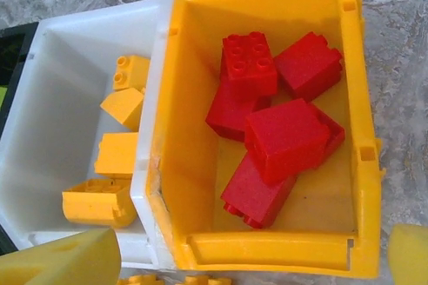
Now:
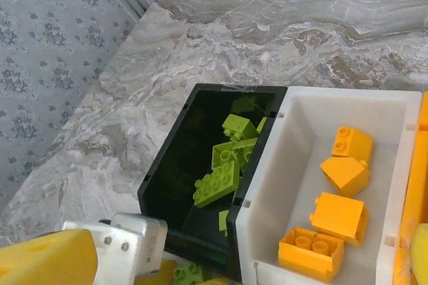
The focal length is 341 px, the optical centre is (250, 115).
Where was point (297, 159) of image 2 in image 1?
[80, 105]
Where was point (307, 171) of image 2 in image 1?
[102, 116]
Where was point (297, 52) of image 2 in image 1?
out of view
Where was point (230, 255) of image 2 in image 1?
[0, 236]
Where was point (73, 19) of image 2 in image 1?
out of view
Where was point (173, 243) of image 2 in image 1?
out of view
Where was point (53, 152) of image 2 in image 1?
out of view
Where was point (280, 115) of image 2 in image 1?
[30, 56]
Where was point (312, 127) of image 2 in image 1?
[94, 65]
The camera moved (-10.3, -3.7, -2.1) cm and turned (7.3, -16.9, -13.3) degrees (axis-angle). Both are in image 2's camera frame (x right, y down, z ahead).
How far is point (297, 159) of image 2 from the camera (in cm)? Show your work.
Same point in image 1: (80, 105)
Lens distortion: small
Without the rotation = (80, 105) rotated by (-7.3, 16.9, 13.3) degrees = (193, 123)
Shift in x = 193 − 297 = -104 px
Pixels from centre = 193 − 250 = -57 px
Depth = (focal length × move right − pixels from centre × move ahead) / shift = (341 × (-10.3) − (-57) × (-2.1)) / (-104) = (-3512.3 − 119.7) / (-104) = -3632 / (-104) = 34.9 cm
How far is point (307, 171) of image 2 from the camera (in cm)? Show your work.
Same point in image 1: (102, 116)
Lens distortion: small
Without the rotation = (102, 116) rotated by (-7.3, 16.9, 13.3) degrees = (208, 137)
Shift in x = 208 − 307 = -99 px
Pixels from centre = 208 − 250 = -42 px
Depth = (focal length × move right − pixels from centre × move ahead) / shift = (341 × (-10.3) − (-42) × (-2.1)) / (-99) = (-3512.3 − 88.2) / (-99) = -3600.5 / (-99) = 36.4 cm
